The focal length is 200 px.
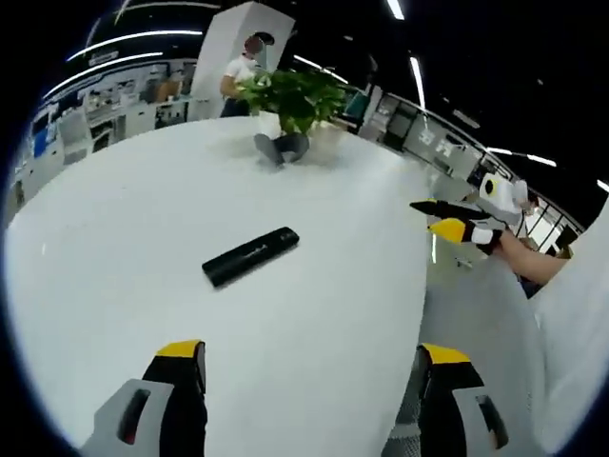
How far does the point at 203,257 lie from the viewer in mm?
249

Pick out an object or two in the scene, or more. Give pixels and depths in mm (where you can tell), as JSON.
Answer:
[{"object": "white table", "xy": [114, 238]}, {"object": "remote control", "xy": [250, 255], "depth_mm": 259}]

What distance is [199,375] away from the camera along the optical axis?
6.9 cm

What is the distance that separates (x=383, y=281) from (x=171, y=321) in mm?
310

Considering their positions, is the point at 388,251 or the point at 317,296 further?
the point at 388,251

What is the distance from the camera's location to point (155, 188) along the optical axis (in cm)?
31.9

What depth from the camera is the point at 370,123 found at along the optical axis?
182.33 inches

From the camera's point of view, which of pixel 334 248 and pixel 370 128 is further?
pixel 370 128

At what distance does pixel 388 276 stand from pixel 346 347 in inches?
6.11

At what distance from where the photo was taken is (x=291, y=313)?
0.761ft

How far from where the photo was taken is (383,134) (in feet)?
15.507

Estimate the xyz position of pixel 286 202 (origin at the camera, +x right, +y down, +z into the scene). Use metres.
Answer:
(-0.056, -0.086, 0.400)

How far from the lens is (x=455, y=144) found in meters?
3.891

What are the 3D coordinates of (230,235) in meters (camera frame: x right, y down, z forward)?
(-0.130, -0.014, 0.293)

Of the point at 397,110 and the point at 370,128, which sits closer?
the point at 397,110

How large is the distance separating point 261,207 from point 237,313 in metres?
0.216

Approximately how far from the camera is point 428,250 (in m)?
0.429

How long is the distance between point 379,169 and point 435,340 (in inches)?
28.11
